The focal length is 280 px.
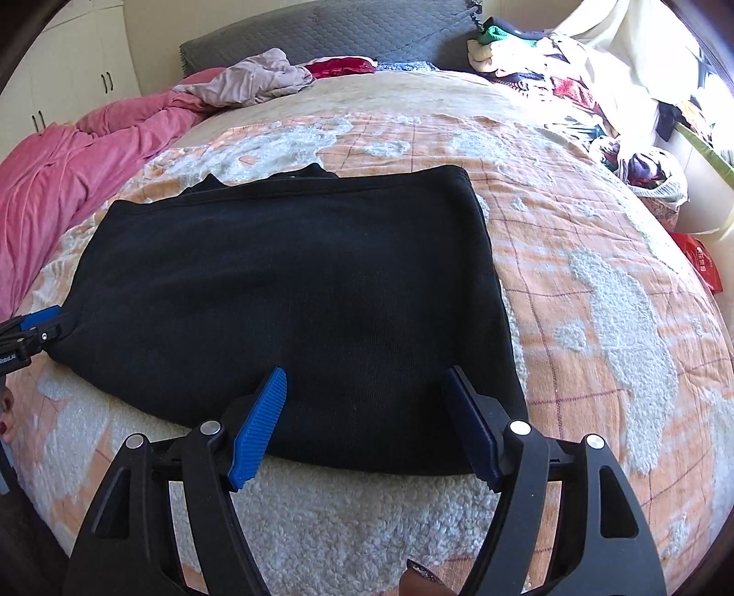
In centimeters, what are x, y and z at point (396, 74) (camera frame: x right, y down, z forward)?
(14.8, -105.8, 100.0)

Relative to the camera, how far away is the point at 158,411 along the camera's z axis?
4.47 inches

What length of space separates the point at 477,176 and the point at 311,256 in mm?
208

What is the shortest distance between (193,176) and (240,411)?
1.236 feet

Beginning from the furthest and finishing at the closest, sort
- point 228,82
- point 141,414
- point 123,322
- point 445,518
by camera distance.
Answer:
1. point 228,82
2. point 123,322
3. point 141,414
4. point 445,518

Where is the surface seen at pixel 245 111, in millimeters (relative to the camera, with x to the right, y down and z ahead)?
(-410, -649, 738)

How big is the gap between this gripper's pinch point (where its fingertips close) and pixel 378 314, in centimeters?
3.1

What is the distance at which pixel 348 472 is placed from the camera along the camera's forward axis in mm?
106

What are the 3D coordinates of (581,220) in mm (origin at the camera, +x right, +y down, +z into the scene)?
(214, -80, 210)

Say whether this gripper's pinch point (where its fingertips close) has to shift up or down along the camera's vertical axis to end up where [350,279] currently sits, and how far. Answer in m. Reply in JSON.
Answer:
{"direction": "up", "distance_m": 0.048}

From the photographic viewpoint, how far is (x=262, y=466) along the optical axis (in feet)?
0.354

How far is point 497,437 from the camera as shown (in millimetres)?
69

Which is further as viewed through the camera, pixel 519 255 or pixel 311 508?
pixel 519 255

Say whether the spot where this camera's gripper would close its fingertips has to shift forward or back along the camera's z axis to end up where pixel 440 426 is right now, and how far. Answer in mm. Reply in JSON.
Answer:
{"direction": "back", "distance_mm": 24}

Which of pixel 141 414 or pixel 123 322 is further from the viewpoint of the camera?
pixel 123 322

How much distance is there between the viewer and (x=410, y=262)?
15.8cm

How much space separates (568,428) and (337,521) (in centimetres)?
11.6

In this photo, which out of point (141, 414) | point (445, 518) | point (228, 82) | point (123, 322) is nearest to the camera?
point (445, 518)

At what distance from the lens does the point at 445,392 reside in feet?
0.357

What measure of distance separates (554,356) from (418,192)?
150 millimetres

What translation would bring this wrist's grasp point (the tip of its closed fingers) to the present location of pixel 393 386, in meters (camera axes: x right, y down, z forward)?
(0.011, 0.000, -0.012)

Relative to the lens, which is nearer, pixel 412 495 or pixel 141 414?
pixel 412 495

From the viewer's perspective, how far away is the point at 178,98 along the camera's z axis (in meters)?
0.659

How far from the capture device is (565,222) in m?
0.208

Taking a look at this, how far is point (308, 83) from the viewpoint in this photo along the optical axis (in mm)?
884

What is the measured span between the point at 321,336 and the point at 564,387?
129 millimetres

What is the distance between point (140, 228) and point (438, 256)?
287mm
